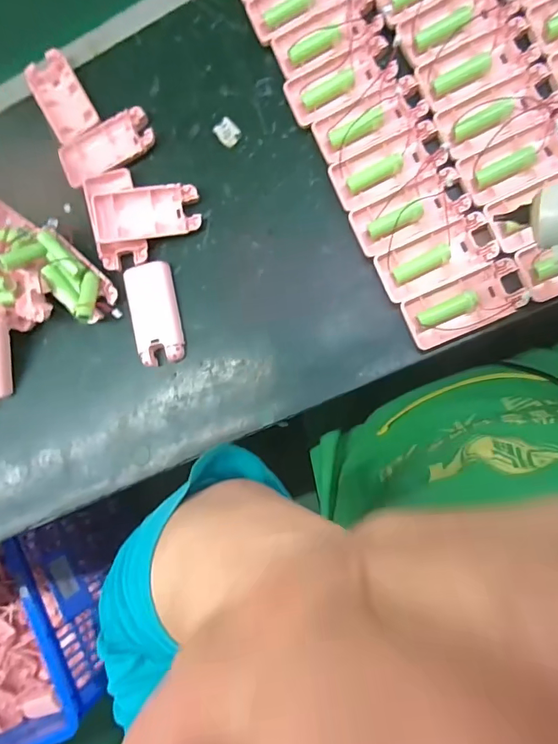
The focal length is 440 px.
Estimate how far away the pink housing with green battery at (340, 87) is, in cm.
39.0
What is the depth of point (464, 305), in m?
0.360
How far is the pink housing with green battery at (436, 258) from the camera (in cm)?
36.9
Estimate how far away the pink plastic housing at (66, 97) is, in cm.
43.1
